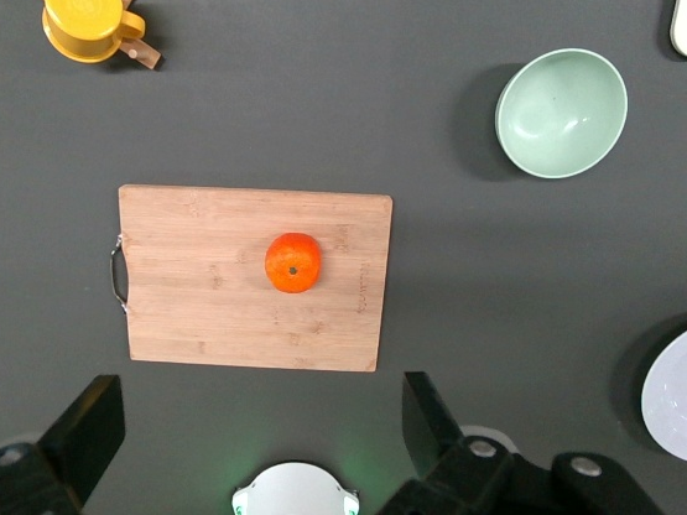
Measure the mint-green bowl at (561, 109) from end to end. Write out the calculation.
True span ≈ 13.0 cm
Endpoints: (520, 71), (604, 155)
Span in pixels = √((604 - 520)² + (155 - 71)²) = 119 px
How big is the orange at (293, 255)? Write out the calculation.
True span ≈ 7.0 cm
Endpoints: (293, 233), (293, 292)
Span in pixels = 292 - 233 = 59 px
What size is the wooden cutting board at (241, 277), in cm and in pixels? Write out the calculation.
True span ≈ 32.5 cm
Endpoints: (128, 272), (384, 284)
Span in pixels = √((384 - 128)² + (284 - 272)²) = 256 px
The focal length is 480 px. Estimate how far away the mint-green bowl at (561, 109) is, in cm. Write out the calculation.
Depth = focal length × true span / span in pixels = 480 × 13.0 / 119 = 52.4 cm
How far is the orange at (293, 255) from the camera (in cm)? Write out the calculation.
Depth = focal length × true span / span in pixels = 480 × 7.0 / 59 = 56.9 cm
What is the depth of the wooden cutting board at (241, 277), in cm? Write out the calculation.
Depth = focal length × true span / span in pixels = 480 × 32.5 / 256 = 60.9 cm
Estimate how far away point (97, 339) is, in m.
0.65
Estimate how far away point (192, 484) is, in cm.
70.9
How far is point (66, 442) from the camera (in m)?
0.12
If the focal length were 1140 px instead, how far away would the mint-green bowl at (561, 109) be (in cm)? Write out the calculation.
Depth = focal length × true span / span in pixels = 1140 × 13.0 / 119 = 124.5 cm
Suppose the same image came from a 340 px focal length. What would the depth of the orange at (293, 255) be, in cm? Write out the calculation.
Depth = focal length × true span / span in pixels = 340 × 7.0 / 59 = 40.3 cm
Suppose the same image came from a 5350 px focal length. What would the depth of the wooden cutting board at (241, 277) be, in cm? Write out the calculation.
Depth = focal length × true span / span in pixels = 5350 × 32.5 / 256 = 679.2 cm
